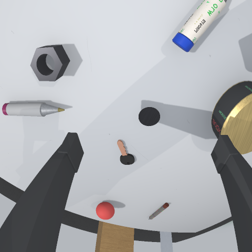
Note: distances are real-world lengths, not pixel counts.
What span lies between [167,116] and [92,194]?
21.8 centimetres

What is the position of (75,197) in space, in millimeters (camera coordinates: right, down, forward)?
(-116, 159, 293)

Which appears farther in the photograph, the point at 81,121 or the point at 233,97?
the point at 81,121

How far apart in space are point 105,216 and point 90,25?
0.999 feet

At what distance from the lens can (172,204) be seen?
284mm

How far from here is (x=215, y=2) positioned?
0.233 feet

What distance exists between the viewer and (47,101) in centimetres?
15.5

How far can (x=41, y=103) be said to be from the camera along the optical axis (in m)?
0.147

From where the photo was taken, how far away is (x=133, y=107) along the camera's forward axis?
153mm

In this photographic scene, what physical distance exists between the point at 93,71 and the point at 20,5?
0.381 ft

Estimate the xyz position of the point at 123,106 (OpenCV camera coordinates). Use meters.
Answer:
(-0.003, -0.020, 0.153)

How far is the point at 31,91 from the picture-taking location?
14.8 centimetres

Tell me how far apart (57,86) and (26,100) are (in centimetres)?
5.4

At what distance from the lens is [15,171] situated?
10.35 inches

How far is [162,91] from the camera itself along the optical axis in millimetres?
140

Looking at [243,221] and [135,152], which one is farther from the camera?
[135,152]

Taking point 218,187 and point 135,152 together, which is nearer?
point 135,152
